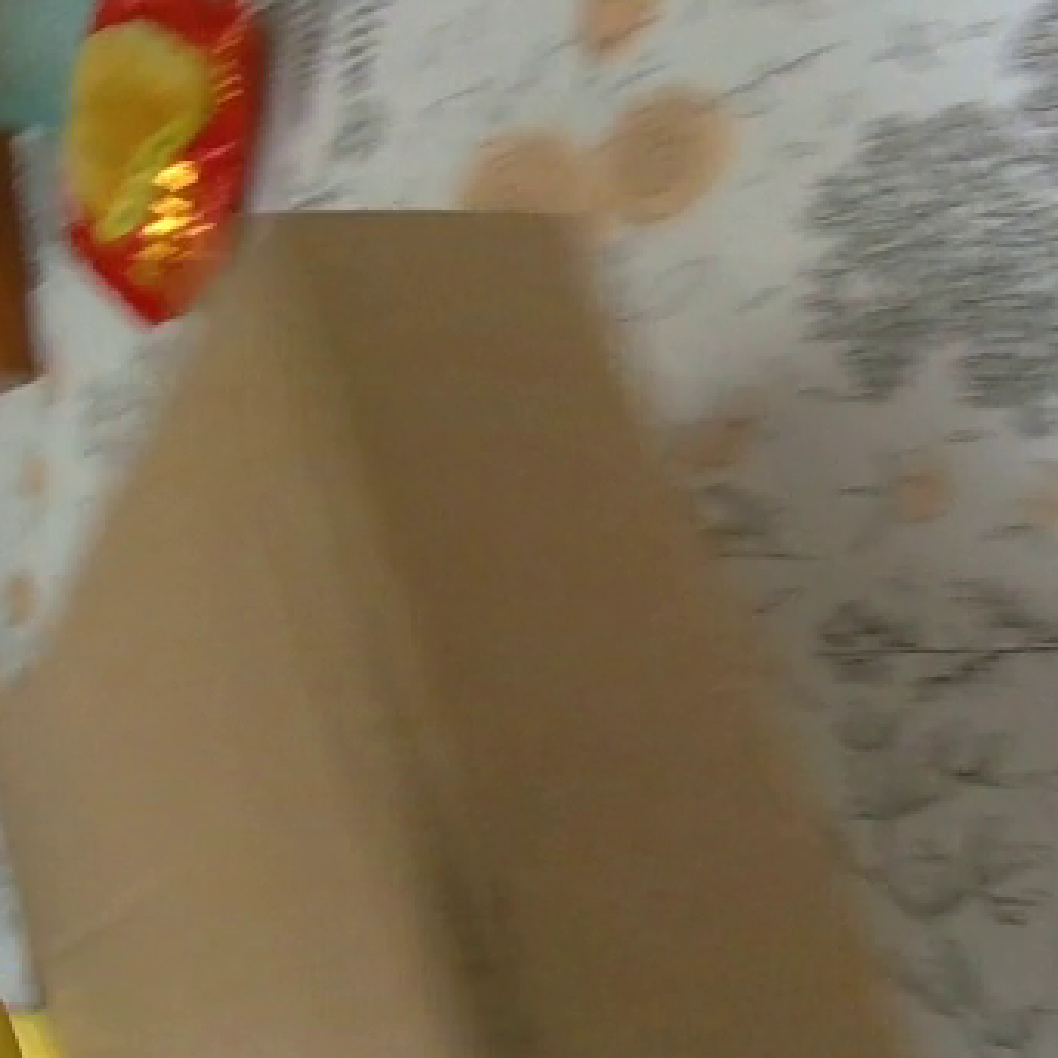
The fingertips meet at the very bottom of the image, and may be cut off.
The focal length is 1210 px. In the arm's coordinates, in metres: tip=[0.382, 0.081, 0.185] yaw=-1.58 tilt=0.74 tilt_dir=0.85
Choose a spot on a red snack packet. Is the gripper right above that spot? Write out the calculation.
Red snack packet: pixel (162, 125)
Going straight down, the gripper lands at: (1055, 765)
Error right in the image ≈ -0.232 m
Error up in the image ≈ 0.173 m
Image right, in the arm's axes = (cos(yaw), sin(yaw)) = (cos(-1.58), sin(-1.58)) = (-0.009, -1.000)
Image up, in the arm's axes = (-sin(yaw), cos(yaw)) = (1.000, -0.009)
Move = error right × image right + error up × image up = -0.232 × (-0.009, -1.000) + 0.173 × (1.000, -0.009) = (0.175, 0.230) m
New position = tip + move = (0.382, 0.081) + (0.175, 0.230) = (0.557, 0.311) m
Distance to move = √(0.175² + 0.230²) = 0.289 m
Lined up (within 0.02 m)? 0.289 ≥ 0.02, so no
